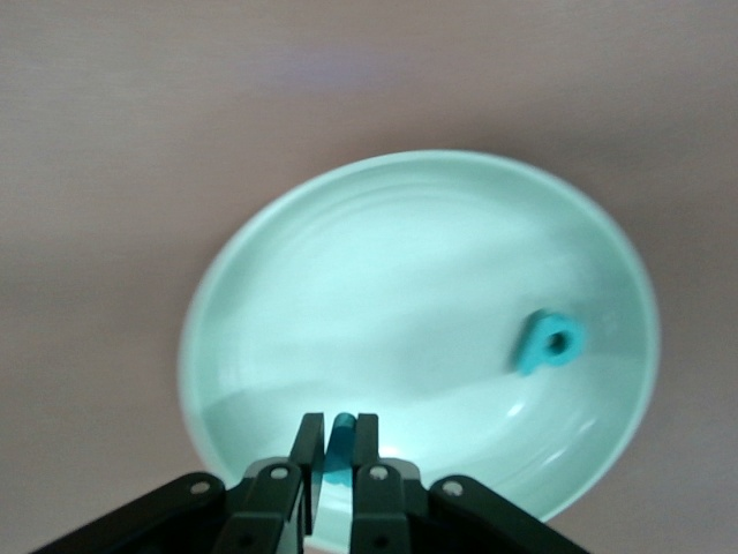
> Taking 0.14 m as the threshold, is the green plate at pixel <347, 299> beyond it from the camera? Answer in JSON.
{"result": true}
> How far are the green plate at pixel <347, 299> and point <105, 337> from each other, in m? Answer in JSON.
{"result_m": 0.112}
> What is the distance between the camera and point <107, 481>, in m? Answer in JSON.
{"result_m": 0.230}
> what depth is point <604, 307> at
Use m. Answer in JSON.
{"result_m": 0.192}
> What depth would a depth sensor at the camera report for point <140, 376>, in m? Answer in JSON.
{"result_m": 0.209}
